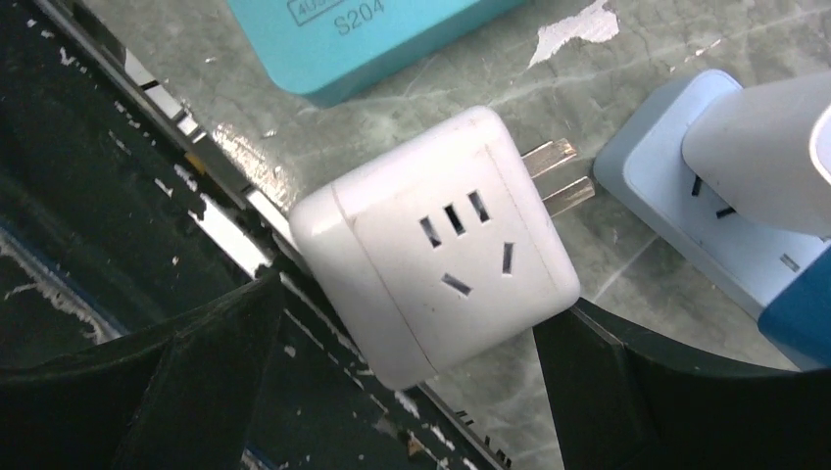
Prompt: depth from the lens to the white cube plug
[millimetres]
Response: 99mm.

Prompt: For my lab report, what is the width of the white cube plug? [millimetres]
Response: 56mm.

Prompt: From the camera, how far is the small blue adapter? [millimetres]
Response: 117mm.

